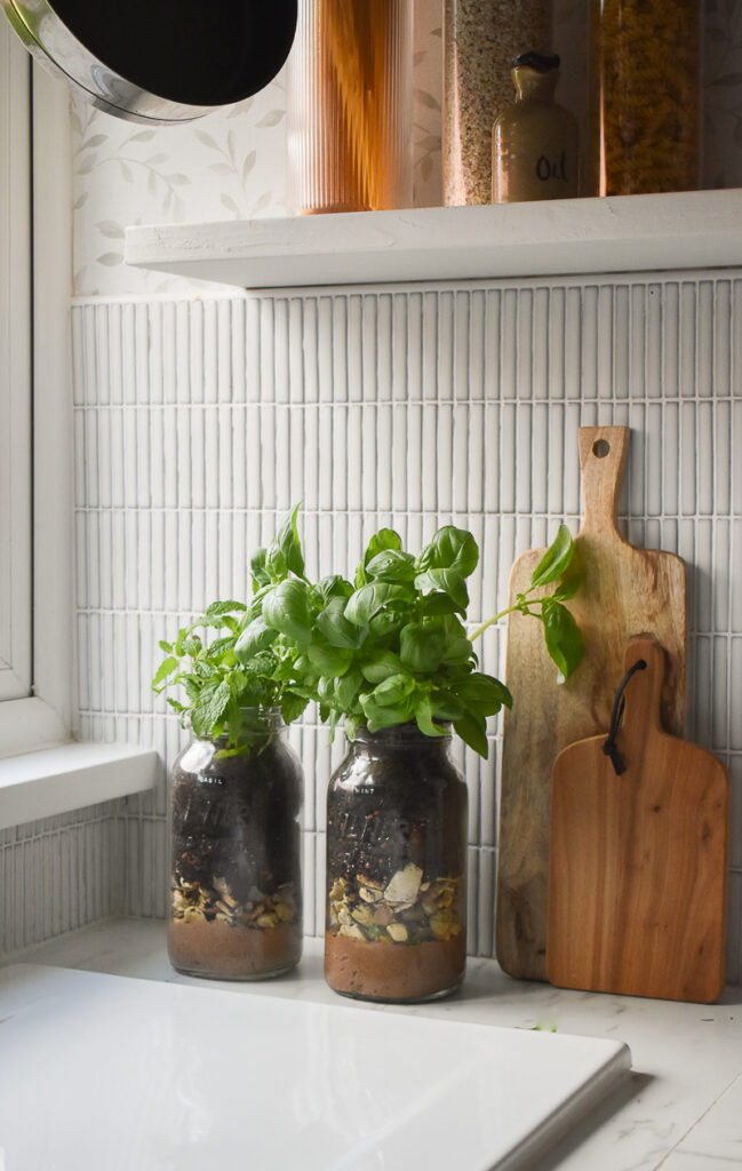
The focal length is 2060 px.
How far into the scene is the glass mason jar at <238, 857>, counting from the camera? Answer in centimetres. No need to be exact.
Approx. 131 cm.
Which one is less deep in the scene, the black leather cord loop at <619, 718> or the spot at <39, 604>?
The black leather cord loop at <619, 718>.
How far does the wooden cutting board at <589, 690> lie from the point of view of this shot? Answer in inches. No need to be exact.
Approx. 53 in.
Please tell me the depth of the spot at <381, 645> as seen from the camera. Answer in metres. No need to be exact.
Approx. 1.27 m.
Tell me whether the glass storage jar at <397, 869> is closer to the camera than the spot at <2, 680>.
Yes.
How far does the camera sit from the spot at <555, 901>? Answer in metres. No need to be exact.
Approx. 1.33 m.
